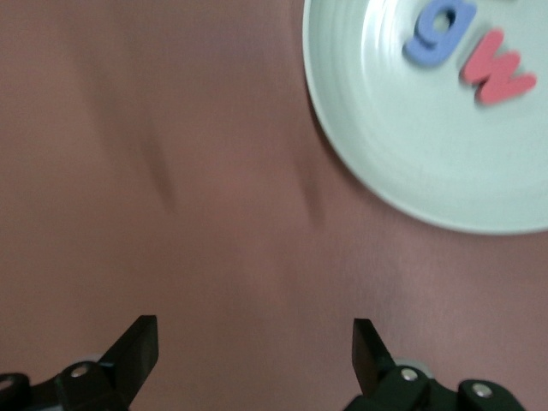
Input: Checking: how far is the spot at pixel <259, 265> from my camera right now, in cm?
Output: approx. 22.5 cm
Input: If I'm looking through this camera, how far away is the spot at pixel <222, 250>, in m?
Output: approx. 0.226 m
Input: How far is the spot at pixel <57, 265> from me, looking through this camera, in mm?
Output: approx. 248 mm
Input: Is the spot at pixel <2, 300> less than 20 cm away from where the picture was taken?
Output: no
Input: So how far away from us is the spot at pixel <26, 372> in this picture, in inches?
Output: approx. 11.1 in
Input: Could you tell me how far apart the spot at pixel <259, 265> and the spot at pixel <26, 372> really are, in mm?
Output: approx. 232 mm
